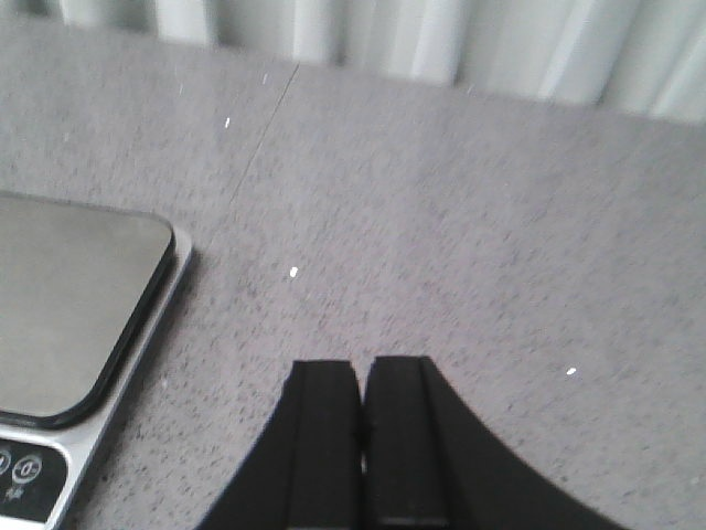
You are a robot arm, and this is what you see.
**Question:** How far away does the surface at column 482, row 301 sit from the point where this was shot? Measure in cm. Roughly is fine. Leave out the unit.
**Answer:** 38

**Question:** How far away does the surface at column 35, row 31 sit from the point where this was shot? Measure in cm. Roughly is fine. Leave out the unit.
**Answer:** 59

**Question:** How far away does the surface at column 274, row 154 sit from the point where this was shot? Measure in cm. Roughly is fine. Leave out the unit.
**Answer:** 48

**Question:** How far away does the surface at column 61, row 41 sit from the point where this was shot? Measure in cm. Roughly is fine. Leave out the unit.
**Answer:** 58

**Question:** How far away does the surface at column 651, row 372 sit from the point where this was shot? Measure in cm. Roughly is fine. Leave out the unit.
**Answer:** 35

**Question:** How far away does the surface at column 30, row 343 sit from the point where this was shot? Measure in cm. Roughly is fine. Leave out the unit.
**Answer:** 28

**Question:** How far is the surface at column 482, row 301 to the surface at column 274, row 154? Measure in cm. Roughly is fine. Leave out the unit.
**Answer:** 22

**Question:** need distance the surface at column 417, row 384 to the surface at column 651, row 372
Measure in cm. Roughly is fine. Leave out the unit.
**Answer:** 31

